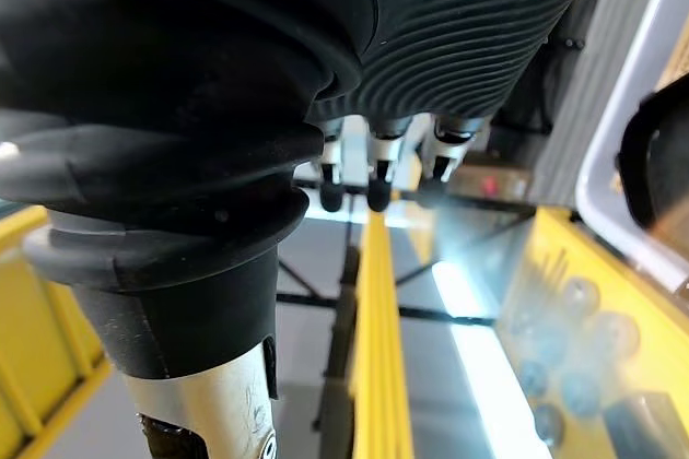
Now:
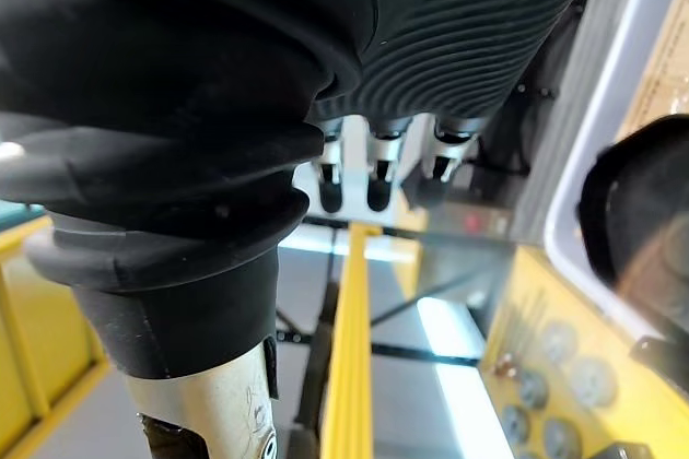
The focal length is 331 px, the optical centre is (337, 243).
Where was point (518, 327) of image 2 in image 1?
[538, 287]
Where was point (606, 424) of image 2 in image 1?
[627, 375]
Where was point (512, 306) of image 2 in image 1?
[532, 267]
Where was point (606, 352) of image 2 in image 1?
[629, 307]
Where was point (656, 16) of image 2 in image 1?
out of view
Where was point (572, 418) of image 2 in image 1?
[591, 370]
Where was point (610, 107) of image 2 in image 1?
[652, 53]
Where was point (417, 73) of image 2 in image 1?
on the gripper
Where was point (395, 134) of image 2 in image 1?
on the gripper
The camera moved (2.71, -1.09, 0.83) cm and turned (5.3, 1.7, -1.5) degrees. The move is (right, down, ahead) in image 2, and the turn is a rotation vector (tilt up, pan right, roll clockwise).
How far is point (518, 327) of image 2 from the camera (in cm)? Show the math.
Match in image 1: (538, 287)
Lens distortion: small
With the camera's turn undone = (538, 287) rotated by (-5.3, -1.7, 1.5) degrees = (527, 323)
Disparity in x = 527 - 518 = 9 px, too small to triangulate
Depth ≈ 90.9 cm
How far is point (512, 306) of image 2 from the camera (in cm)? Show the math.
Match in image 1: (532, 267)
Lens distortion: small
With the camera's turn undone = (532, 267) rotated by (-5.3, -1.7, 1.5) degrees = (520, 302)
Disparity in x = 520 - 512 = 8 px, too small to triangulate
Depth ≈ 95.5 cm
